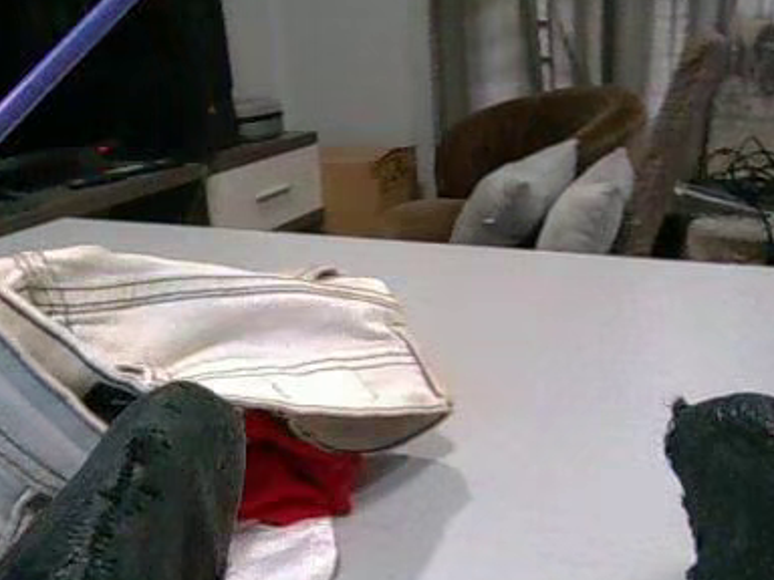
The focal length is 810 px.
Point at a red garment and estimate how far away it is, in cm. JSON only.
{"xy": [297, 482], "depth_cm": 37.6}
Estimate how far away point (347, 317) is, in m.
0.413
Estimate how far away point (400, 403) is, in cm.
39.7
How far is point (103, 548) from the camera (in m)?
0.068
